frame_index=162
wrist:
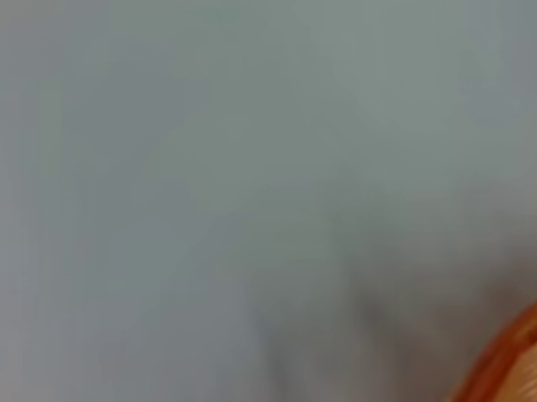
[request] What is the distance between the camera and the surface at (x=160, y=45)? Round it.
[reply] Approximately 22 centimeters.
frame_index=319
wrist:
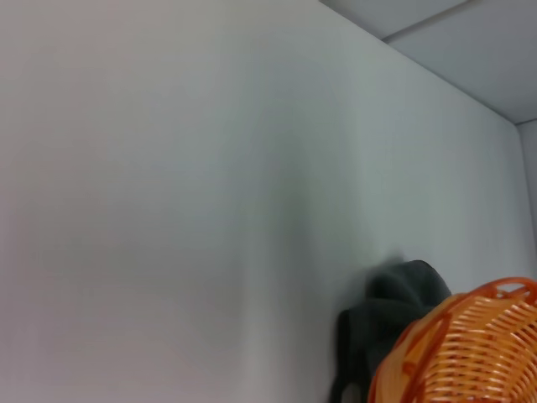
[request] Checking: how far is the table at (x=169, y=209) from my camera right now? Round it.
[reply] About 31 centimeters.
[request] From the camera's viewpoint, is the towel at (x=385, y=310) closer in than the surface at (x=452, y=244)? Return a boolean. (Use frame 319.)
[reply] True
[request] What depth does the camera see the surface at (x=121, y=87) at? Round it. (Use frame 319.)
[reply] Roughly 30 centimeters.
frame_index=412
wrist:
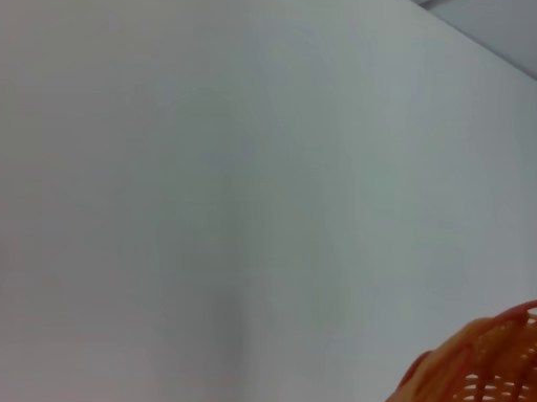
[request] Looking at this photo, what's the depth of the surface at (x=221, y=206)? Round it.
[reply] Maybe 34 centimeters.
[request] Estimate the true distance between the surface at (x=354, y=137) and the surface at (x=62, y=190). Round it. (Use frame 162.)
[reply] Around 7 centimeters, point to point.
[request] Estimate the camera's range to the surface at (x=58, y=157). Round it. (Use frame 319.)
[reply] Estimated at 27 centimeters.
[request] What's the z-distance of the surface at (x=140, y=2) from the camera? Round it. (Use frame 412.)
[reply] The surface at (x=140, y=2) sits about 32 centimeters away.
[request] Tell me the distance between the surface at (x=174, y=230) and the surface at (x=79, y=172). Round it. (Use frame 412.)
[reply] That's roughly 6 centimeters.
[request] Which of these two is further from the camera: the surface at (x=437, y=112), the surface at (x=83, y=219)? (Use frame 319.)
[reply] the surface at (x=437, y=112)
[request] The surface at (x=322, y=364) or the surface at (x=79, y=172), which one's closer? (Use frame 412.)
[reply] The surface at (x=79, y=172) is nearer.
